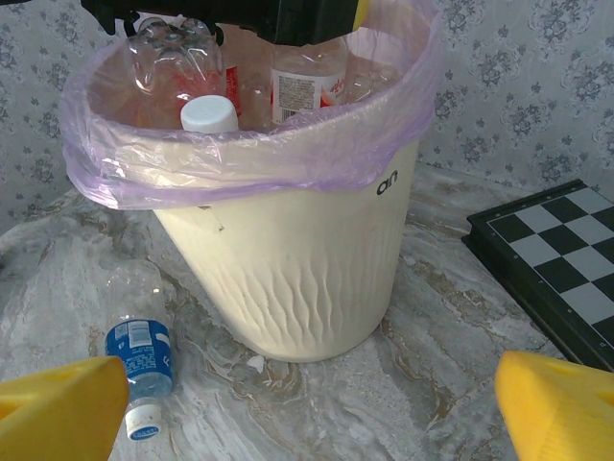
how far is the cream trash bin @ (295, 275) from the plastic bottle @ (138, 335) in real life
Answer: around 21.5 centimeters
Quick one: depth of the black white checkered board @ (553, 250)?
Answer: around 43.4 centimeters
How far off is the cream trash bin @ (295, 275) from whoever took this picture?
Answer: around 28.0 centimeters
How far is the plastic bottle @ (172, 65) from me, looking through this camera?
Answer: around 22.5 centimeters
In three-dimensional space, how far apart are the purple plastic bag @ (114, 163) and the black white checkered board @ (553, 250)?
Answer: around 45.9 centimeters
